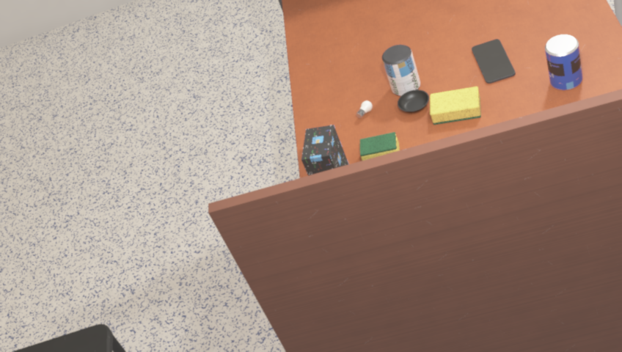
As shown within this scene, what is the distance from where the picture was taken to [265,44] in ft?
13.435

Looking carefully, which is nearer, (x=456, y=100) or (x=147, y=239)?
(x=456, y=100)

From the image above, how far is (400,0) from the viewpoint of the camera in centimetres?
257.3

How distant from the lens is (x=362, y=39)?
8.191 feet

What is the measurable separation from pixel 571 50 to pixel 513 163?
2.674ft

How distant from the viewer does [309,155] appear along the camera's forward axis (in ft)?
6.476

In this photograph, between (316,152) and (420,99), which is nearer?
(316,152)

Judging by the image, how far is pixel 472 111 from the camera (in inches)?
84.02

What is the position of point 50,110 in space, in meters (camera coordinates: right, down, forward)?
(-1.203, -0.303, 4.240)

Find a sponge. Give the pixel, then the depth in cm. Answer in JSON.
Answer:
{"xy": [378, 145], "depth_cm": 212.6}

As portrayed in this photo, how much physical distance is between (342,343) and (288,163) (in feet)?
6.338

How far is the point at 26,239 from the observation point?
3.644 m

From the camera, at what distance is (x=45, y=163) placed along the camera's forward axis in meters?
3.962

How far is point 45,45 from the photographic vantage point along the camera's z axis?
15.328 feet

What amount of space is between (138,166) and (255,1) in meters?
1.094

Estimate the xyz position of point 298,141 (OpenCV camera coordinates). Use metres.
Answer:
(-0.032, -0.087, 2.284)

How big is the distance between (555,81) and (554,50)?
3.24 inches

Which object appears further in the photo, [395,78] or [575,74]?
[395,78]
